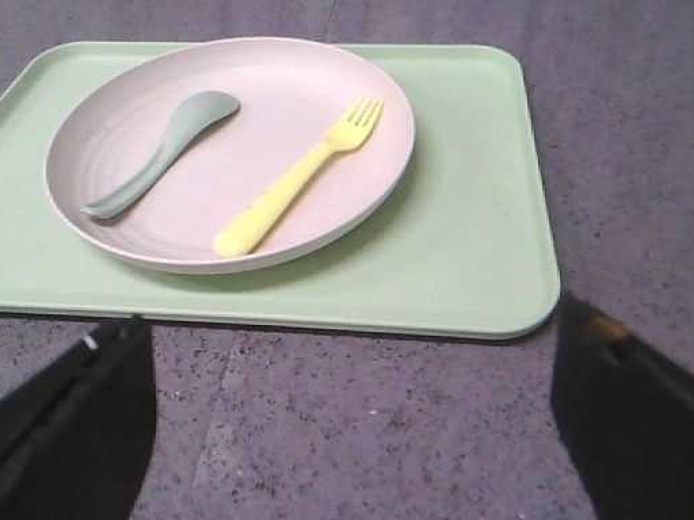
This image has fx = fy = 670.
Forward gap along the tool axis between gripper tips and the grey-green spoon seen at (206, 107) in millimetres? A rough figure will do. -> 350
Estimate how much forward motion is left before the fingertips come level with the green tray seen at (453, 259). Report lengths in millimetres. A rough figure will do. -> 226
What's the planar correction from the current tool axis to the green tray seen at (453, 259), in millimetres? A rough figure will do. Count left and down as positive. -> (-59, +97)
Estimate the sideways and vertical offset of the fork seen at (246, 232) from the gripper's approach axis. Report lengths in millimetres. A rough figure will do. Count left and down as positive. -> (+55, +87)
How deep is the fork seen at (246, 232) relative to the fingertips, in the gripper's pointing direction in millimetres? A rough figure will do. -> 238
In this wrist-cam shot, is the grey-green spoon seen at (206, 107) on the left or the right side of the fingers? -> left
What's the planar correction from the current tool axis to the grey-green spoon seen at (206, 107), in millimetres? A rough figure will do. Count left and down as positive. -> (+95, +44)
